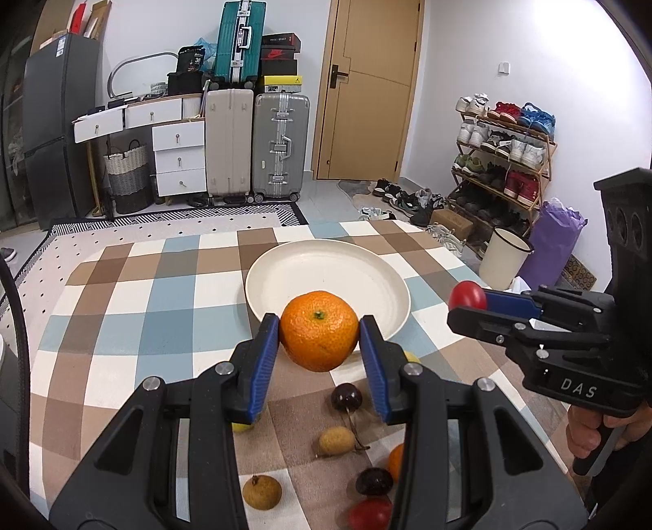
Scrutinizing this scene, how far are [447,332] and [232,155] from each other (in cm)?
152.8

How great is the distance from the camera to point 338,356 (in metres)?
0.108

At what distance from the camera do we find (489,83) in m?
1.188

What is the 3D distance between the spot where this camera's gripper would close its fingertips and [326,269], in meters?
0.223

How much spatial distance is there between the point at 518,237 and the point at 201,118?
1.941 metres

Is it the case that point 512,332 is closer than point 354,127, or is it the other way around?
point 512,332

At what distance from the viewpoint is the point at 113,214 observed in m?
1.299

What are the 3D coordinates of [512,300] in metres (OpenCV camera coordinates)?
(0.135, 0.032, 0.135)

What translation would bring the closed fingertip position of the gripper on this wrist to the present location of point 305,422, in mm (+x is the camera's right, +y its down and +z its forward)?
(-12, 108, 49)

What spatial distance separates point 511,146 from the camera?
1008 millimetres

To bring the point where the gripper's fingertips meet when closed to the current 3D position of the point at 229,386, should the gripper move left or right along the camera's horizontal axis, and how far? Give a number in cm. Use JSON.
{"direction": "left", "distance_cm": 3.0}

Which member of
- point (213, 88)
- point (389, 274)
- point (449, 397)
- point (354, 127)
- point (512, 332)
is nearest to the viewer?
point (449, 397)

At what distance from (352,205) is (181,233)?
46.22 inches

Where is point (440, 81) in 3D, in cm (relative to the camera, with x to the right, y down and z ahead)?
(109.7, -157.0, 166.3)

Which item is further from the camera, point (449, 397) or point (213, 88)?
point (213, 88)

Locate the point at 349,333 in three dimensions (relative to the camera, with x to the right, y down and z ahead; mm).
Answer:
(14, 36, 111)

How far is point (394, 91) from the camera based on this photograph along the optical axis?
1.903 metres

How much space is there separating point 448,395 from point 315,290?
0.256 meters

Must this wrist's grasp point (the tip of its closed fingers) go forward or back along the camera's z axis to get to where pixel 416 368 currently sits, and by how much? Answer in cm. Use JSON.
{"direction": "back", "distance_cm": 5.3}

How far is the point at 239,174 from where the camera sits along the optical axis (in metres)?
1.510

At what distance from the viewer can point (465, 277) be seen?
15.08 inches

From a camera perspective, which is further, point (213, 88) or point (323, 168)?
point (323, 168)

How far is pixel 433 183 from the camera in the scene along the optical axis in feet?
6.734

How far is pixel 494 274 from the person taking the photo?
1057 mm

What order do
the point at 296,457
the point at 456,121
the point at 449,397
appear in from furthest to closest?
the point at 456,121
the point at 296,457
the point at 449,397

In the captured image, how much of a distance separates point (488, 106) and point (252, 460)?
1955 millimetres
